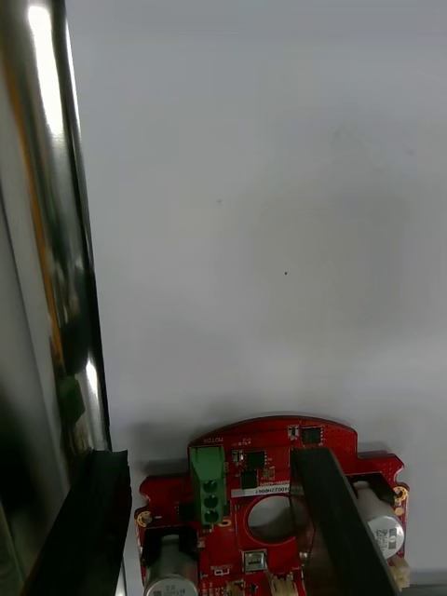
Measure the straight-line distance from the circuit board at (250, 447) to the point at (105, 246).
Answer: About 7.5 centimetres
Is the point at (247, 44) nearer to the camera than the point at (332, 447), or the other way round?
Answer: The point at (247, 44)
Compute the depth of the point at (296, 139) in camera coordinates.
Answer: About 8.7 centimetres
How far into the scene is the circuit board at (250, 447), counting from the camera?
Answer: About 11.4 centimetres
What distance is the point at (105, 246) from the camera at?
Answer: About 9.3 centimetres
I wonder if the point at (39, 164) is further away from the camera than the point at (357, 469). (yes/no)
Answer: No
